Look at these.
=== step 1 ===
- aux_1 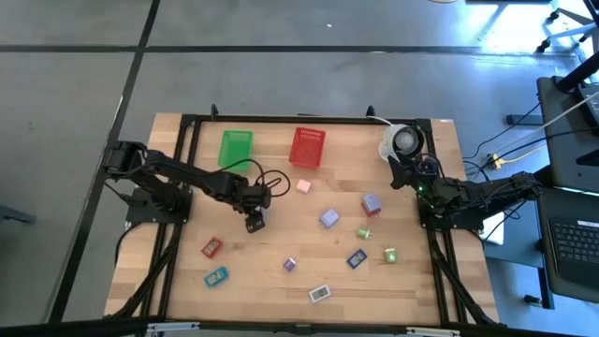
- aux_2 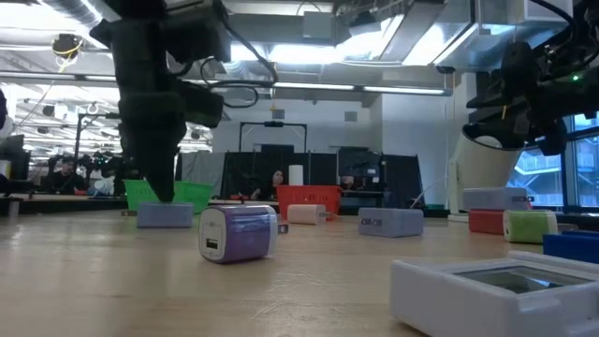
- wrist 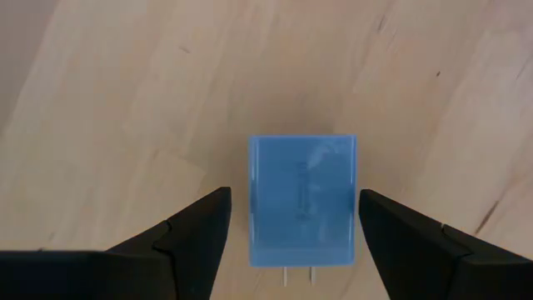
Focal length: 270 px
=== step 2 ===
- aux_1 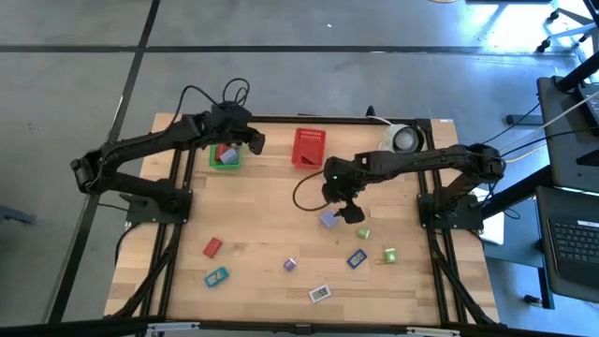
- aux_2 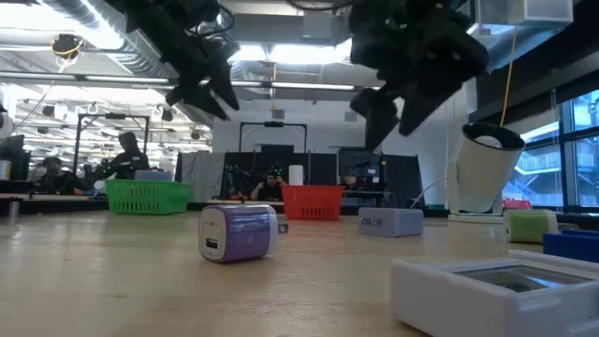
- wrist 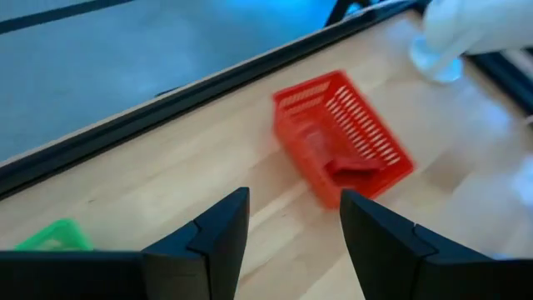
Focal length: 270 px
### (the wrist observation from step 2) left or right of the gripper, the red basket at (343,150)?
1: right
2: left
1

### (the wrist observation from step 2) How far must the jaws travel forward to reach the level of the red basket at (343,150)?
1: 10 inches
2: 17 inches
1

